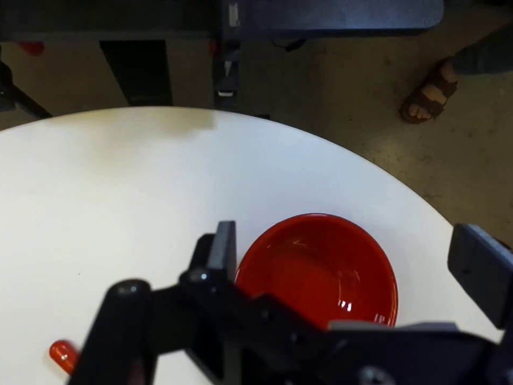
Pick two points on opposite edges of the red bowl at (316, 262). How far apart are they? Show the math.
True span ~ 14.8 cm
Edge pixels: (257, 239), (397, 303)
Apparent span = sqrt((397 - 257)**2 + (303 - 239)**2) = 154 px
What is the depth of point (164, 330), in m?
0.11
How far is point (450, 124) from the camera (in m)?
1.34
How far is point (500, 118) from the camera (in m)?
1.38
